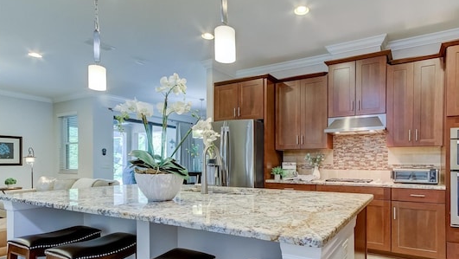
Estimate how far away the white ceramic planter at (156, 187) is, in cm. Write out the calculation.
Edge pixels: (135, 179), (183, 180)
Actual size ~ 28.8 cm
Size in pixels = sqrt((183 - 135)**2 + (180 - 179)**2) = 48 px
Focal length ~ 270 px
Depth = focal length * actual size / size in pixels = 270 * 28.8 / 48 = 162.0 cm
